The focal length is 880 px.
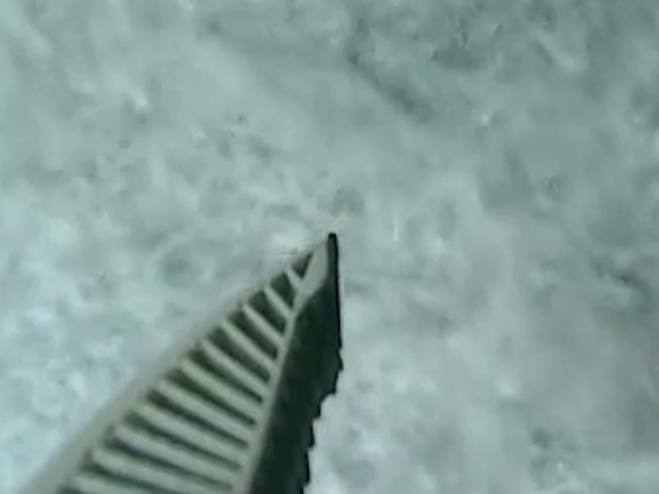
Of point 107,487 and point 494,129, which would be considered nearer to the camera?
point 107,487

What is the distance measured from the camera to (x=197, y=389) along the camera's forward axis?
10.5cm

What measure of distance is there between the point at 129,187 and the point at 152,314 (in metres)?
0.024

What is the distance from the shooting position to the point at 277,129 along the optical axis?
143 mm

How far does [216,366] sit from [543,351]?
0.068m

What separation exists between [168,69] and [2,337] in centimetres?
6.1

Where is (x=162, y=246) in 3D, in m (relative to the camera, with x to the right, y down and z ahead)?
(-0.028, 0.000, 0.155)

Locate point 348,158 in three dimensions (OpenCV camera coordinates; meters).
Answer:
(0.003, -0.014, 0.143)

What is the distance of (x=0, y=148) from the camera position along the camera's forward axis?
15.2 cm

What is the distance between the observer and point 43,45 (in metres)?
0.143

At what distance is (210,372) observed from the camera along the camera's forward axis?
10.8 centimetres

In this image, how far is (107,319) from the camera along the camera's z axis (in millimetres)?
163

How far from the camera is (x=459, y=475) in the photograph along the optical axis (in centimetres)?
16.7

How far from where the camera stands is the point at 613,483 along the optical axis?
16.3 cm

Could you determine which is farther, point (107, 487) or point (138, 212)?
point (138, 212)

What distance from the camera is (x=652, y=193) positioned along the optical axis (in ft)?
0.451

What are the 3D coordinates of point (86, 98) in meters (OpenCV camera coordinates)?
(-0.039, -0.024, 0.145)

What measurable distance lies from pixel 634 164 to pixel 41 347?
0.359 feet

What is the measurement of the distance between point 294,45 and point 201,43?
0.015 m

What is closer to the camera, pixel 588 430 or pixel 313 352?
pixel 313 352

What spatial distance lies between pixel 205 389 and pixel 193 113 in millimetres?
55
